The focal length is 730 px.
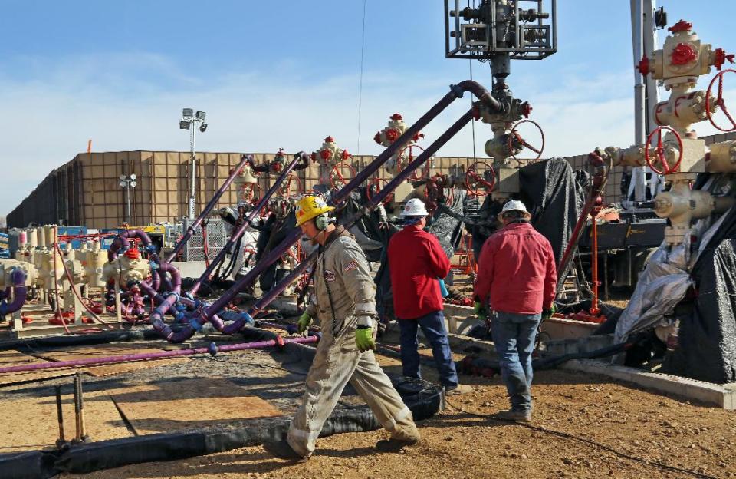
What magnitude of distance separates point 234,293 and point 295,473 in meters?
5.50

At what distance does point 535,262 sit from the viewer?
5922 mm

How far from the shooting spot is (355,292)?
4.79 metres

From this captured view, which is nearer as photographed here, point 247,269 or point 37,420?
point 37,420

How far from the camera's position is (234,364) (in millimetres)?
8031

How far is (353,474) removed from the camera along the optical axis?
4539 millimetres

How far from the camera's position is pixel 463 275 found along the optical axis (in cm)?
2202

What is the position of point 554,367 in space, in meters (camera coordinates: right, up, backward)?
(1.94, -1.33, -7.61)

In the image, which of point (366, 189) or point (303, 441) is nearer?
point (303, 441)

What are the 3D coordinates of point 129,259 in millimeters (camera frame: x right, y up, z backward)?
(-3569, -304, -10930)

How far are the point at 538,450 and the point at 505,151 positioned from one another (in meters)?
5.45

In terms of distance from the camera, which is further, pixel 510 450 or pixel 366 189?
pixel 366 189

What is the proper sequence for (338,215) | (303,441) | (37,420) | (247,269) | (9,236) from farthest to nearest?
1. (9,236)
2. (247,269)
3. (338,215)
4. (37,420)
5. (303,441)

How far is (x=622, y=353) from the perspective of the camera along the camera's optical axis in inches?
296

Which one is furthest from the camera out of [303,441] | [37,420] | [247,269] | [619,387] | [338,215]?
[247,269]

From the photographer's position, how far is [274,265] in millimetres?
14852

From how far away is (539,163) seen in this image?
9.42 m

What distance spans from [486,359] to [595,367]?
42.9 inches

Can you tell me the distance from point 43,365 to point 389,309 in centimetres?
498

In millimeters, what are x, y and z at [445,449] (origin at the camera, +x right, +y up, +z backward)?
(534, -1440, -5023)

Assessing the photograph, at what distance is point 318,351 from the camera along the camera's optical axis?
480cm

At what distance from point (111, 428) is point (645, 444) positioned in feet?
12.6

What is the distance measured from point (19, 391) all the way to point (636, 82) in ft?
69.1
